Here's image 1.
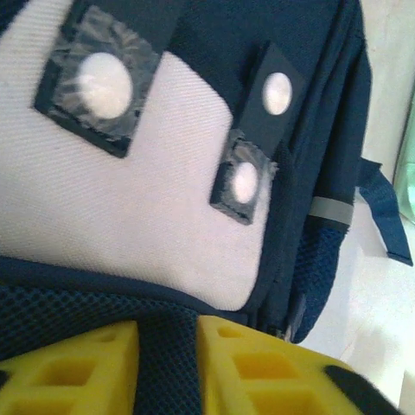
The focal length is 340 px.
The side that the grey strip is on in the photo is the right.
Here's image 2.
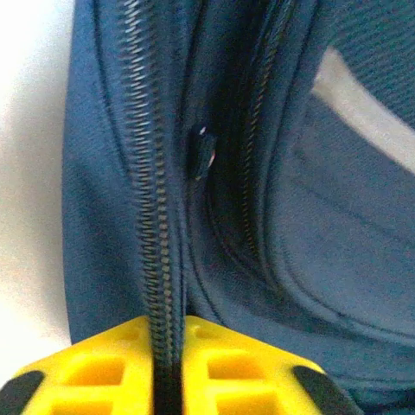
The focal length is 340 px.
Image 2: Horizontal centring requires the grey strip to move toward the left.
